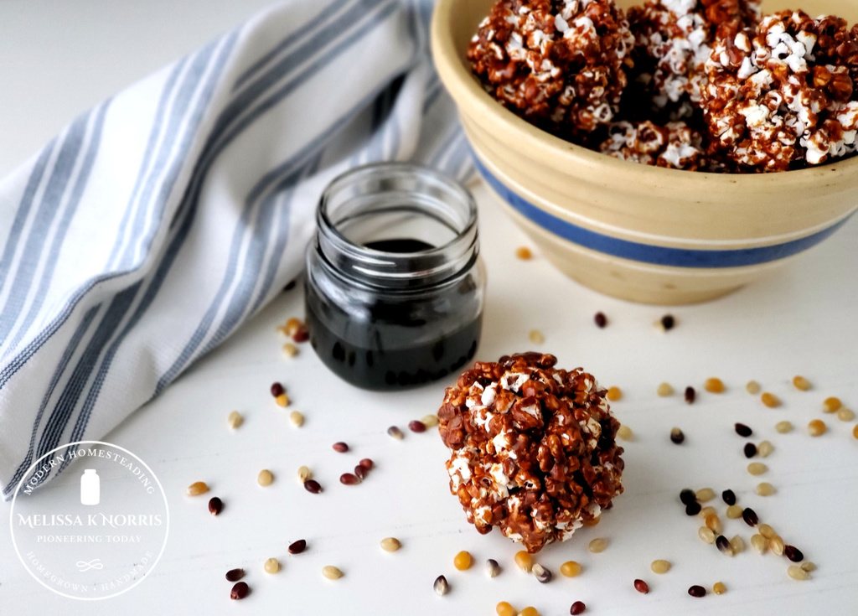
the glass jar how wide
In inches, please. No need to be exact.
3 in.
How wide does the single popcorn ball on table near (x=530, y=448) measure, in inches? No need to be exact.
3 in.
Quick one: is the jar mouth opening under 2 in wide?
No.
